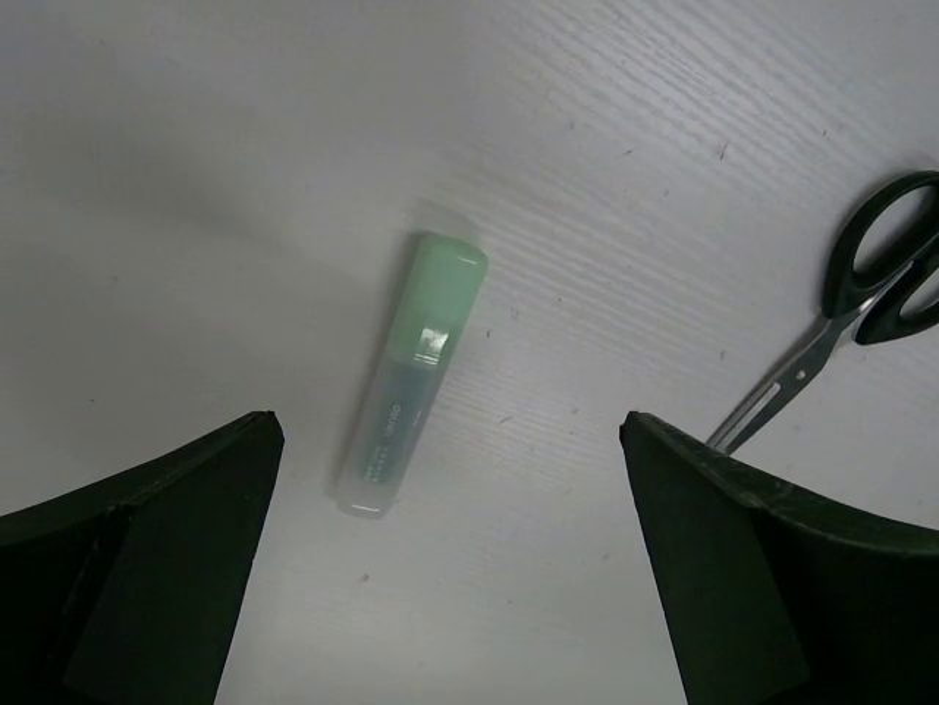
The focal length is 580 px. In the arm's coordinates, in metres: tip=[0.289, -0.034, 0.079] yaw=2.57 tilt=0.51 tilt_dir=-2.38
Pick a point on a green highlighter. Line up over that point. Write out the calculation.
Green highlighter: pixel (448, 272)
Spot straight below the gripper: (435, 342)
Gap right in the image ~ 0.005 m
Gap up in the image ~ 0.025 m
Image right, in the arm's axes = (cos(yaw), sin(yaw)) = (cos(2.57), sin(2.57)) = (-0.841, 0.541)
Image up, in the arm's axes = (-sin(yaw), cos(yaw)) = (-0.541, -0.841)
Move = gap right * image right + gap up * image up = 0.005 * (-0.841, 0.541) + 0.025 * (-0.541, -0.841) = (-0.018, -0.018) m
Target = tip + move = (0.289, -0.034) + (-0.018, -0.018) = (0.271, -0.052) m
Length of the move = sqrt((-0.018)**2 + (-0.018)**2) = 0.025 m
Lined up before the move (within 0.02 m)? 0.025 >= 0.02, so no
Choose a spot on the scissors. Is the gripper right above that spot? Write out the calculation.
Scissors: pixel (861, 301)
Spot straight below the gripper: (435, 342)
Gap right in the image ~ 0.168 m
Gap up in the image ~ 0.007 m
Image right, in the arm's axes = (cos(yaw), sin(yaw)) = (cos(2.57), sin(2.57)) = (-0.841, 0.541)
Image up, in the arm's axes = (-sin(yaw), cos(yaw)) = (-0.541, -0.841)
Move = gap right * image right + gap up * image up = 0.168 * (-0.841, 0.541) + 0.007 * (-0.541, -0.841) = (-0.145, 0.085) m
Target = tip + move = (0.289, -0.034) + (-0.145, 0.085) = (0.144, 0.051) m
Length of the move = sqrt((-0.145)**2 + 0.085**2) = 0.168 m
Lined up (within 0.02 m)? 0.168 >= 0.02, so no
